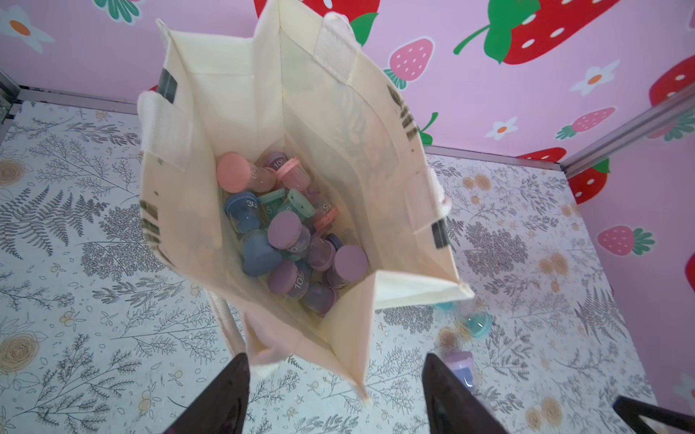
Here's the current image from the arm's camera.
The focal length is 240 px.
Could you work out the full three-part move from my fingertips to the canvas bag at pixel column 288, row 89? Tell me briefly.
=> It needs 0.057m left, 0.091m up and 0.244m forward.
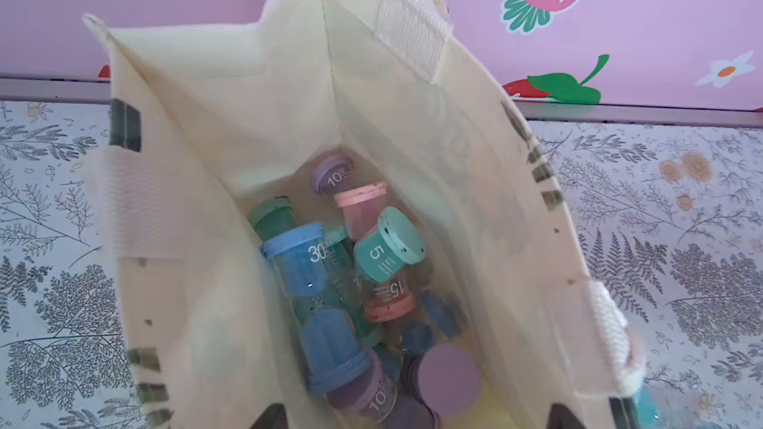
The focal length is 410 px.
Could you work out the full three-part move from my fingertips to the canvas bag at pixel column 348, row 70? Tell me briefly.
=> It needs 0.045m left, 0.033m up and 0.192m forward.
